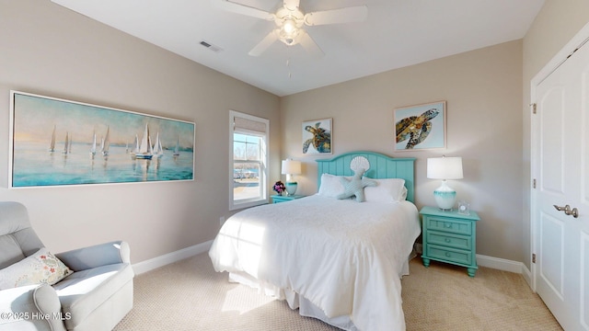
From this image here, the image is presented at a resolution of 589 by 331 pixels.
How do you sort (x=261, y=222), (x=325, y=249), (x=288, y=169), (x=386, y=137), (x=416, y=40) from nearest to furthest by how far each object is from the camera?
(x=325, y=249) → (x=261, y=222) → (x=416, y=40) → (x=386, y=137) → (x=288, y=169)

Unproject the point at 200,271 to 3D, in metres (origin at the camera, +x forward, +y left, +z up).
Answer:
(2.70, 1.14, -1.29)

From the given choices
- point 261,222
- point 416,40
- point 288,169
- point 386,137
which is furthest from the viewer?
point 288,169

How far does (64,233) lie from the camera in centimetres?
215

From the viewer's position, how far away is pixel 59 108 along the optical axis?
82.5 inches

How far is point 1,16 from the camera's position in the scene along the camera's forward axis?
1.83m

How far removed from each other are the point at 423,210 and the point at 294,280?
6.66 feet

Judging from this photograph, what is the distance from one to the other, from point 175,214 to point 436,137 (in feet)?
12.3

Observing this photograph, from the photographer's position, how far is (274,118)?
462 cm

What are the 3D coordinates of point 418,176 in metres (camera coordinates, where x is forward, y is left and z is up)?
(3.23, -1.79, -0.15)

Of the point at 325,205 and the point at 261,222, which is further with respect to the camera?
the point at 325,205

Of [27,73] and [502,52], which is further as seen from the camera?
[502,52]

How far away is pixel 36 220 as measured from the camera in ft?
6.58

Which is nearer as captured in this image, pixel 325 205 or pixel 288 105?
pixel 325 205

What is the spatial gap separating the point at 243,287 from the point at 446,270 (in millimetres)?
2387

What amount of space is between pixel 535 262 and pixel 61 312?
3855 millimetres

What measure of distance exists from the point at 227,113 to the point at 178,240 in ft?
6.71

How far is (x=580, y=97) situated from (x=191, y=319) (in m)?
3.31

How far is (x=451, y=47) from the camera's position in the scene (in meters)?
2.80

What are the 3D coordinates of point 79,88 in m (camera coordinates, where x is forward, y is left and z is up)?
(2.24, 2.16, 0.77)

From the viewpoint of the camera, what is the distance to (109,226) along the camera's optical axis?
243 cm

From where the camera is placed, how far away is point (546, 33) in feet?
6.59

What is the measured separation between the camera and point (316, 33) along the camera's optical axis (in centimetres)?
249
